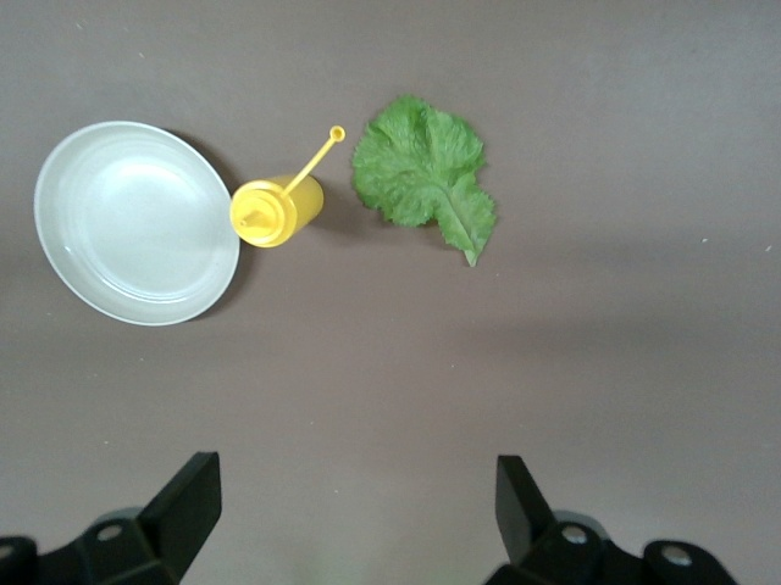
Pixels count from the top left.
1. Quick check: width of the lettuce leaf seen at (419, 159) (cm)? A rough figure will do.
About 14 cm
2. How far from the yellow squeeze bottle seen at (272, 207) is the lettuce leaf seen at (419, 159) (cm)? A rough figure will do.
About 17 cm
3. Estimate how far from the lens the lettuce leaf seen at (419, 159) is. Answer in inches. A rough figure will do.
About 17 in
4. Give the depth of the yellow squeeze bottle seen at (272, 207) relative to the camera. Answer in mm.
About 318 mm
